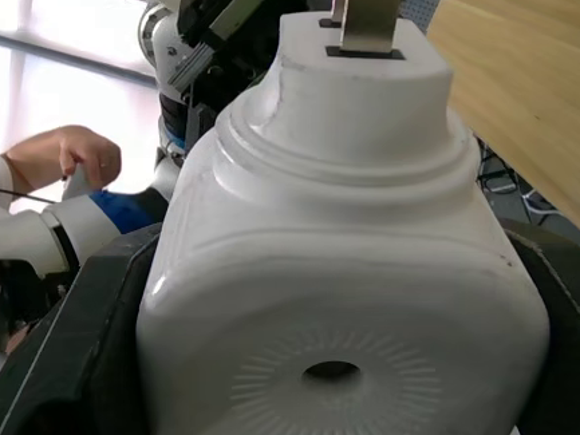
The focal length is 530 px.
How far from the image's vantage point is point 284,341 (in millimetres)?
69

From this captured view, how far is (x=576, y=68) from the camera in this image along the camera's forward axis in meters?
0.392

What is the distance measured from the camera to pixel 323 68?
6.1 cm

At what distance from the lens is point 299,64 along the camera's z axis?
62 mm

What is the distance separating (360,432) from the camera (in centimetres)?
8.1

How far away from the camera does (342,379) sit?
0.259 ft

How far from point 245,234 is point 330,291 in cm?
1.2

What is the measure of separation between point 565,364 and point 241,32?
136 mm

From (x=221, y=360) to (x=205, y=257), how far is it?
0.63 inches

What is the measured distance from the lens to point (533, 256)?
79mm

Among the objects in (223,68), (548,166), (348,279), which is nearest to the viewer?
(348,279)

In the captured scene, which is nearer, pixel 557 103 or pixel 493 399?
pixel 493 399

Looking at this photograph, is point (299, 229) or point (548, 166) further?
point (548, 166)

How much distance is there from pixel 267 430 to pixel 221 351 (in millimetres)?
19

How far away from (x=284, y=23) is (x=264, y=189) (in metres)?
0.027

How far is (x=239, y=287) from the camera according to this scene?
0.206 ft

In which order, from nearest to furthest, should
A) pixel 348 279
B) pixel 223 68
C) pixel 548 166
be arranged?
pixel 348 279 < pixel 223 68 < pixel 548 166

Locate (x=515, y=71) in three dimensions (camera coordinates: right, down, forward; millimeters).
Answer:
(202, -131, 466)

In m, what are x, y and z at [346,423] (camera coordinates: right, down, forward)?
(0.008, 0.031, 0.081)

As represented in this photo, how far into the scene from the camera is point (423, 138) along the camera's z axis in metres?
0.067

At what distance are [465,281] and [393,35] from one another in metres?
0.033

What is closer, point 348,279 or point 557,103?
point 348,279

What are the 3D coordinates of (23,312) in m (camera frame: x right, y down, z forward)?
(-0.156, 0.056, 0.304)
